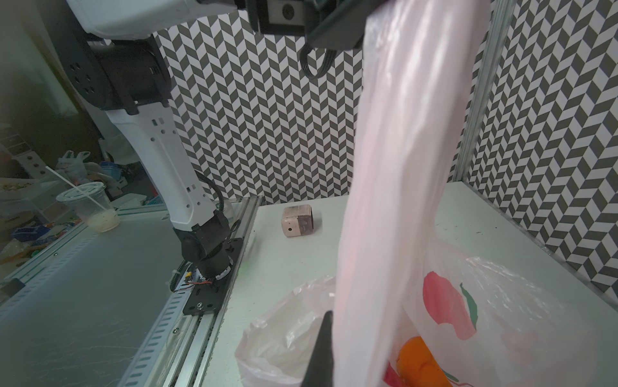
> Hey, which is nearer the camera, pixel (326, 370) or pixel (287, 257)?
Pixel (326, 370) is closest.
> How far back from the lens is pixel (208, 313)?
Approximately 0.422m.
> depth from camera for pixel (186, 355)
Maybe 0.372m.
